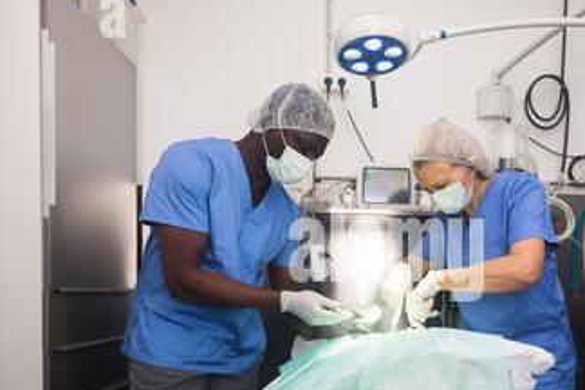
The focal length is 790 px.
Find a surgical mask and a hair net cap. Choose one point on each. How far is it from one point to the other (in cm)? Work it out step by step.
Surgical mask: at (287, 165), depth: about 235.0 cm
Hair net cap: at (295, 112), depth: about 233.4 cm
Difference in the image plane: about 15.5 cm
Depth difference = 235.0 - 233.4 = 1.6 cm
Straight-line distance = sqrt(difference in the image plane^2 + depth difference^2) = sqrt(15.5^2 + 1.6^2) = 15.6 cm
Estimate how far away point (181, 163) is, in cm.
223.0
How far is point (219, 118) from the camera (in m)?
3.379
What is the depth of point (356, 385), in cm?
188.9
